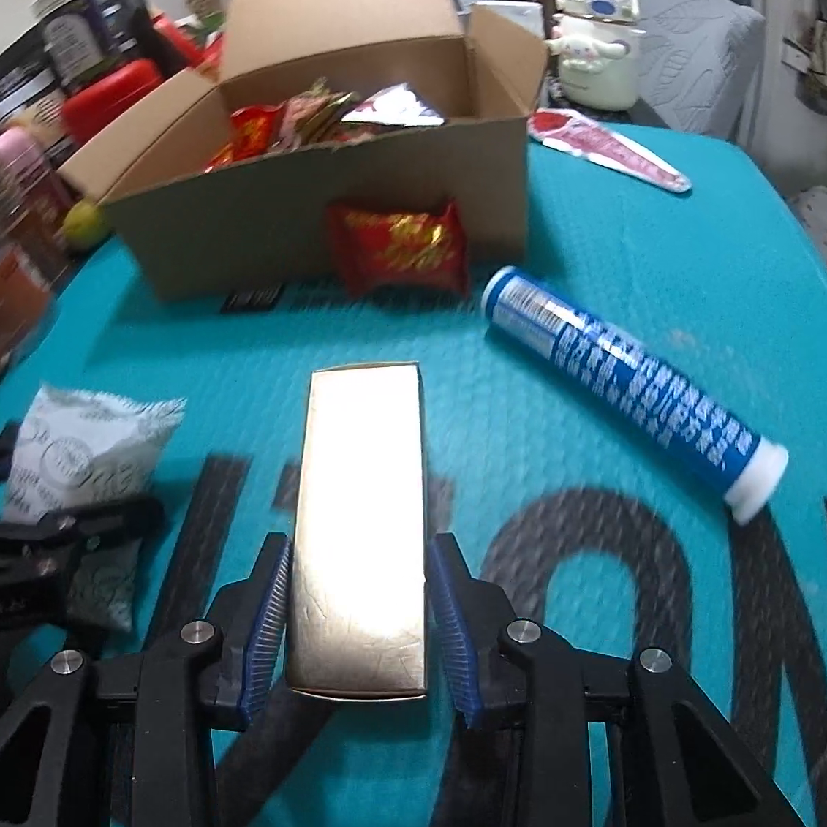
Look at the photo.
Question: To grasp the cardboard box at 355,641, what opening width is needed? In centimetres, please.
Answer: 3.5 centimeters.

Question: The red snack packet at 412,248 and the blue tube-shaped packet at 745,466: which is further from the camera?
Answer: The red snack packet.

